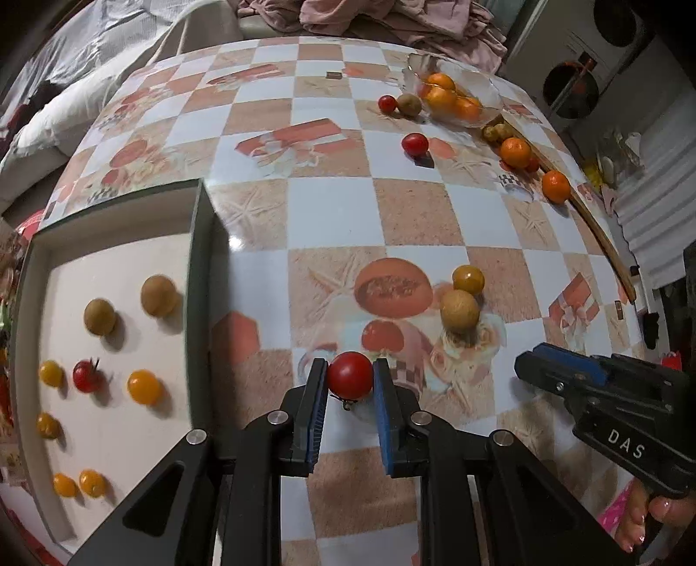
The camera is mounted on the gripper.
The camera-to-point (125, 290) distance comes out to 14.0 centimeters.
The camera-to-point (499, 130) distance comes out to 23.7 centimeters.
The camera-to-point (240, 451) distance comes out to 6.1 centimeters.
